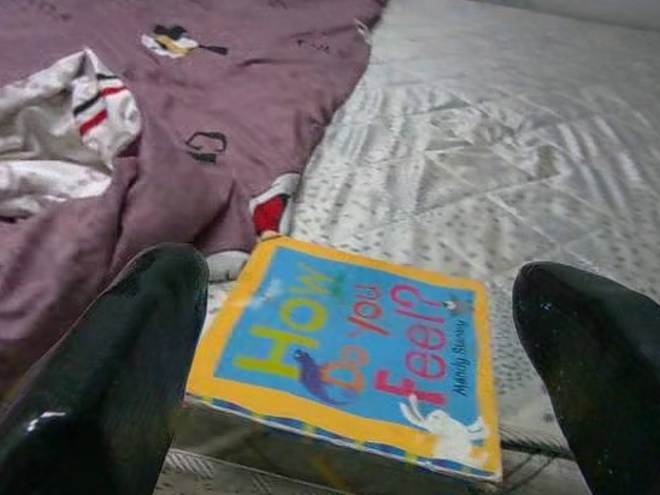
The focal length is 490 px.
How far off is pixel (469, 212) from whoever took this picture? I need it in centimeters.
49.0 cm.

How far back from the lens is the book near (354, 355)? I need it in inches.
12.6 in.

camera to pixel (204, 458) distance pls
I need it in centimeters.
32.9 cm.

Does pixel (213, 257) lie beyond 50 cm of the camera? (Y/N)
N.

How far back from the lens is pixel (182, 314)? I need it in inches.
3.4 in.

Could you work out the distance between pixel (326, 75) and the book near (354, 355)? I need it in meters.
0.488 m.

